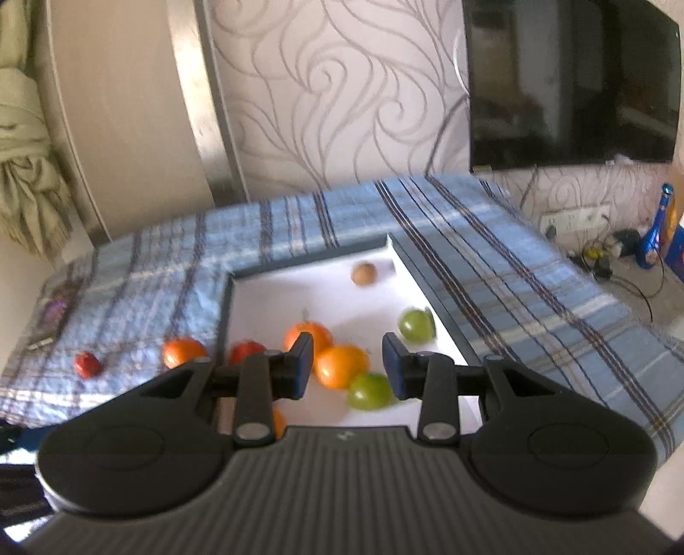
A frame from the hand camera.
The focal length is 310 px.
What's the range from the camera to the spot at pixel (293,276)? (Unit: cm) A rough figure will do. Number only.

32

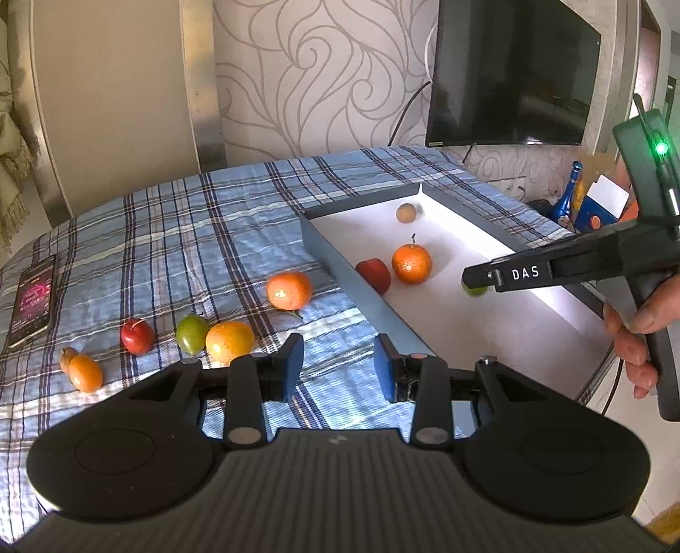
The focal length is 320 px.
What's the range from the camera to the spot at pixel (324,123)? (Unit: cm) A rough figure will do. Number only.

65

